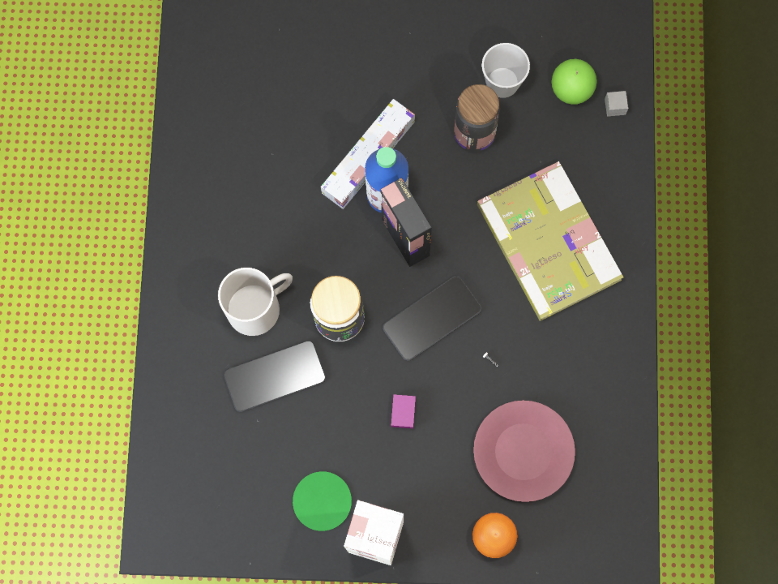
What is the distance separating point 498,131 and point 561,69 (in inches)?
5.85

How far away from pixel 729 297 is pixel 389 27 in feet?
3.243

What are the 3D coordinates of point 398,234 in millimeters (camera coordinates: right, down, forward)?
(15, -92, 2259)

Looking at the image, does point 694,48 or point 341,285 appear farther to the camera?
point 694,48

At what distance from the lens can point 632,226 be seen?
2345 millimetres

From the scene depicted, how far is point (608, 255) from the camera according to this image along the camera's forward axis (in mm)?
2313

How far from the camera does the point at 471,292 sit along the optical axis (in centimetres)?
231.4

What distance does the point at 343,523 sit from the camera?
2.236m

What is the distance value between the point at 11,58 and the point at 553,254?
5.212ft

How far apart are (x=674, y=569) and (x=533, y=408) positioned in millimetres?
928

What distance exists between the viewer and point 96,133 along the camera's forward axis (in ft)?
10.642

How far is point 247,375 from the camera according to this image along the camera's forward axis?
89.95 inches

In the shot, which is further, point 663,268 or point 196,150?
point 663,268

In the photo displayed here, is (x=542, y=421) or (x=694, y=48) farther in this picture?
(x=694, y=48)

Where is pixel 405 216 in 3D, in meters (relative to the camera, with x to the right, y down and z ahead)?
(0.026, -0.117, 2.172)

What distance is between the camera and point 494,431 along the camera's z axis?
2.259 m

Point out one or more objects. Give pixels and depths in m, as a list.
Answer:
- block (403,411): 2.258 m
- phone (432,318): 2.304 m

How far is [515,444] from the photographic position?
225.9cm
